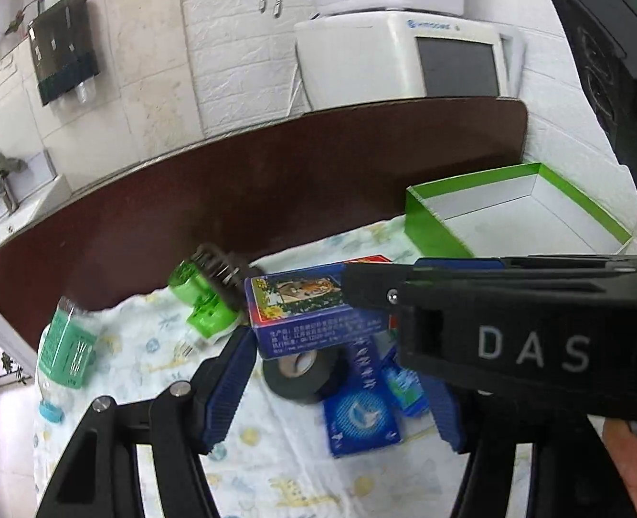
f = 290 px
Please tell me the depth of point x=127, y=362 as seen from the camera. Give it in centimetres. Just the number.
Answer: 26.7
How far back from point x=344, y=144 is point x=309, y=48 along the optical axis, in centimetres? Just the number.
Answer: 22.9
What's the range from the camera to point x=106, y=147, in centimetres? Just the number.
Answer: 58.3
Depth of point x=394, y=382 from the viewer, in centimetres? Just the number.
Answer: 19.8
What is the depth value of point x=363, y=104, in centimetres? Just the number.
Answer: 26.1
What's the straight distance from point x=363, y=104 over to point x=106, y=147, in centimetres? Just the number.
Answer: 70.2
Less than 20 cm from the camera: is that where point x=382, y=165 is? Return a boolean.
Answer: false
